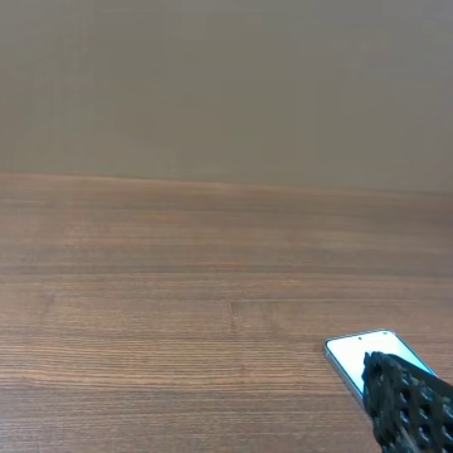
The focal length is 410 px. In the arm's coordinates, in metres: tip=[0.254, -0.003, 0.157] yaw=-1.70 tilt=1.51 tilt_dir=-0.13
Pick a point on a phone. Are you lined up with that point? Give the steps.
Phone: pixel (347, 347)
Where the gripper would land if it went straight down: below the picture
Error right in the picture ~ 0.148 m
Error up in the picture ~ 0.177 m
Picture right, in the arm's axes = (cos(yaw), sin(yaw)) = (cos(-1.70), sin(-1.70)) = (-0.129, -0.992)
Picture up, in the arm's axes = (-sin(yaw), cos(yaw)) = (0.992, -0.129)
Move = error right * picture right + error up * picture up = 0.148 * (-0.129, -0.992) + 0.177 * (0.992, -0.129) = (0.156, -0.170) m
Goal = tip + move = (0.254, -0.003) + (0.156, -0.170) = (0.410, -0.173) m
Distance to move = sqrt(0.156**2 + (-0.170)**2) = 0.231 m
Lined up (within 0.02 m)? 0.231 >= 0.02, so no
